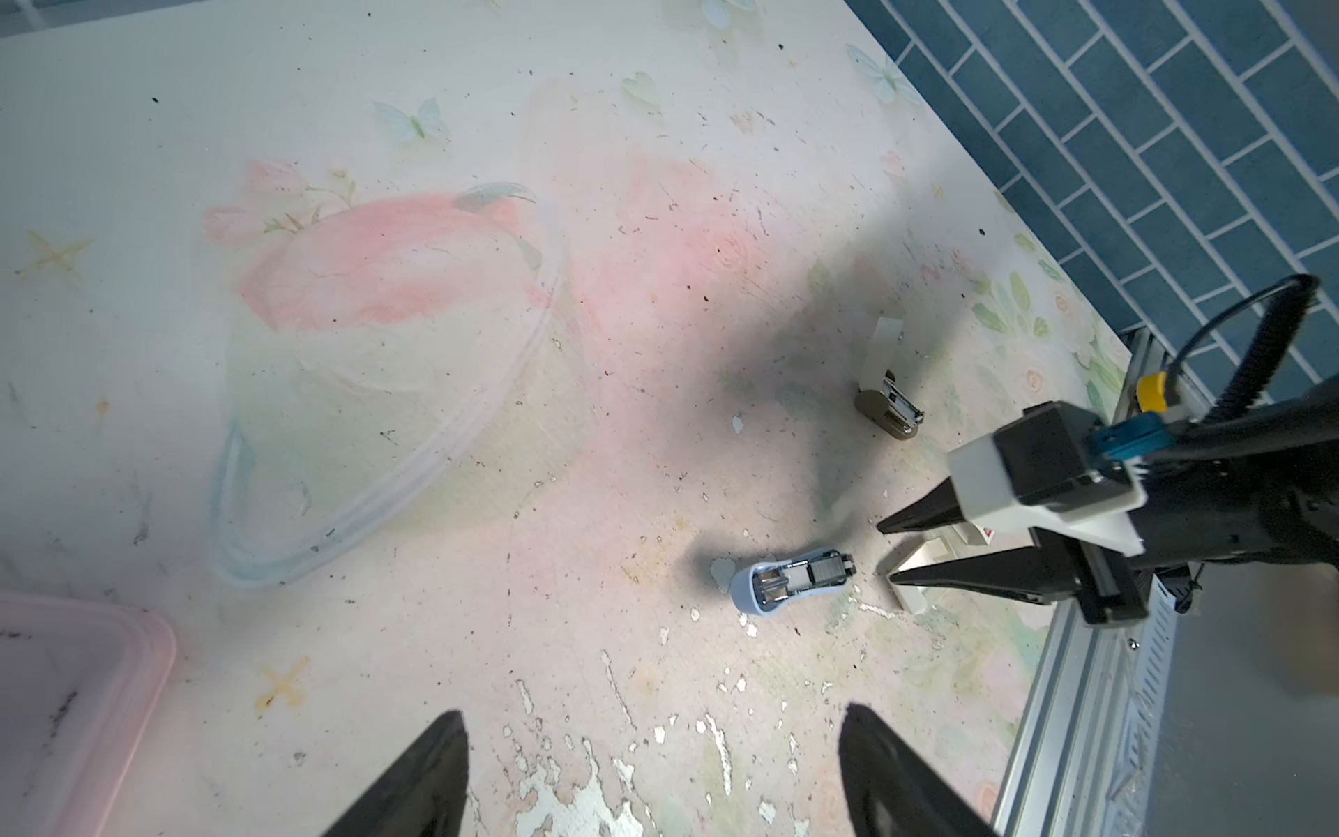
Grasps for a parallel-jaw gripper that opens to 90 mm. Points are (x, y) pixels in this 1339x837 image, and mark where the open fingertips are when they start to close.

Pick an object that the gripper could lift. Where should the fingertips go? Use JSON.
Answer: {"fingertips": [[779, 543], [796, 616]]}

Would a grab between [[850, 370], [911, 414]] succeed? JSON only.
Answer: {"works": false, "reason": "too_narrow"}

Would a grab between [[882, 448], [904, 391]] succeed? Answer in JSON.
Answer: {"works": true}

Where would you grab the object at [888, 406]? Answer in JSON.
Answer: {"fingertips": [[863, 416], [897, 363]]}

